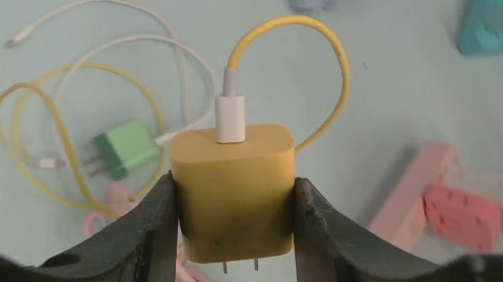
If an outpainting tool extended the scene outward past the yellow charger at [233, 172], away from the small green charger at [126, 149], which border would grow, right or left? right
If a tape measure were stretched from the small green charger at [126, 149] to the yellow charger at [233, 172], which way would it unroll in the image, left or right? right
If the small green charger at [126, 149] were picked up and set down right beside the yellow charger at [233, 172], would it have moved mostly away from the camera or toward the camera? toward the camera
